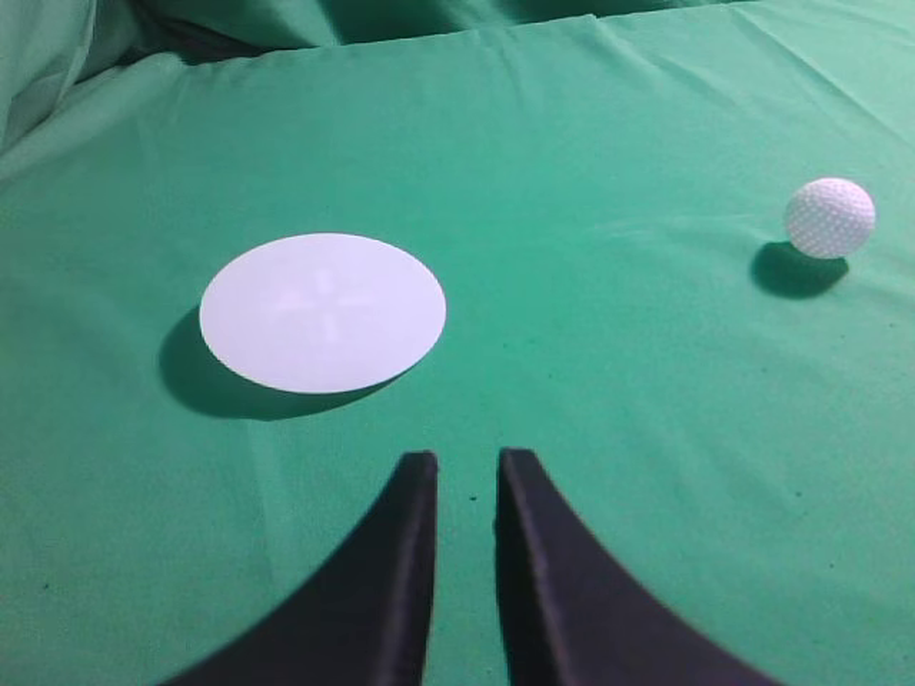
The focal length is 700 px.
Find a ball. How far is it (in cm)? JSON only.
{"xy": [831, 219], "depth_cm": 32.2}
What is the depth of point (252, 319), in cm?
31.2
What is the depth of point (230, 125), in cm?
47.3
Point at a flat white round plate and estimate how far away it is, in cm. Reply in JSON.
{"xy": [322, 313], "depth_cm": 31.7}
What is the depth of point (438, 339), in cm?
31.1
